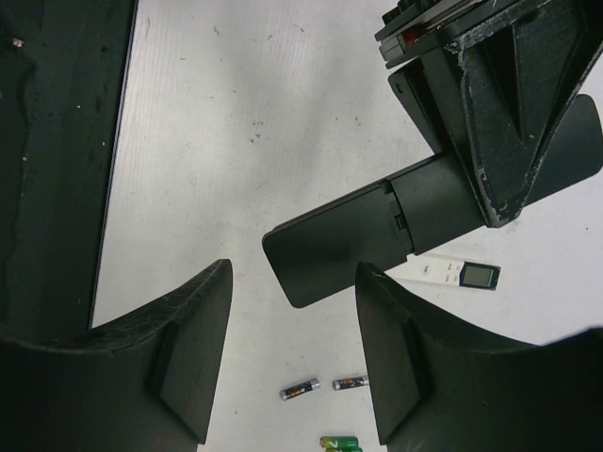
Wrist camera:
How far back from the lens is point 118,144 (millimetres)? About 322 mm.
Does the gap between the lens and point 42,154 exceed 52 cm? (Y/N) N
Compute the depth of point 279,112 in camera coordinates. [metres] 0.353 m from the camera.
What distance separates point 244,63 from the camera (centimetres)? 33.9 cm from the camera.
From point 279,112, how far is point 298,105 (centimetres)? ~2.0 cm
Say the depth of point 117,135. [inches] I'd say 12.6 in.
